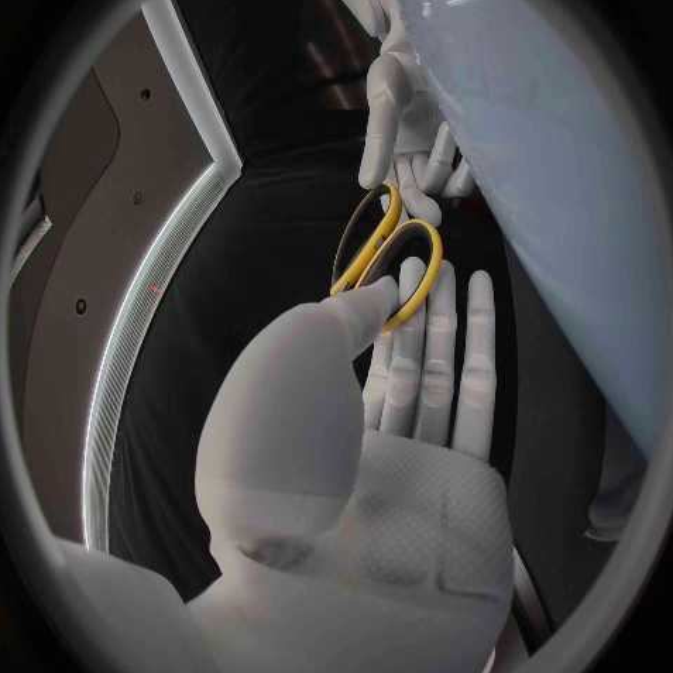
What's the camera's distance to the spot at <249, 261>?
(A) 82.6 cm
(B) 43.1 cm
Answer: (A) 82.6 cm
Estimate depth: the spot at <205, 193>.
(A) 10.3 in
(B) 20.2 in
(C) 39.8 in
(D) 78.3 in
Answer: (C) 39.8 in
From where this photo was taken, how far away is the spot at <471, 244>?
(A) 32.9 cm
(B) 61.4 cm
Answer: (B) 61.4 cm
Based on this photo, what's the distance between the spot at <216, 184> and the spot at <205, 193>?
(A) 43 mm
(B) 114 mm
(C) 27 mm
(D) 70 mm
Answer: (B) 114 mm
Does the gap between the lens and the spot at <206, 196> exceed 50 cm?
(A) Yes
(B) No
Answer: (A) Yes
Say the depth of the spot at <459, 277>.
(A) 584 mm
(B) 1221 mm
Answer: (A) 584 mm
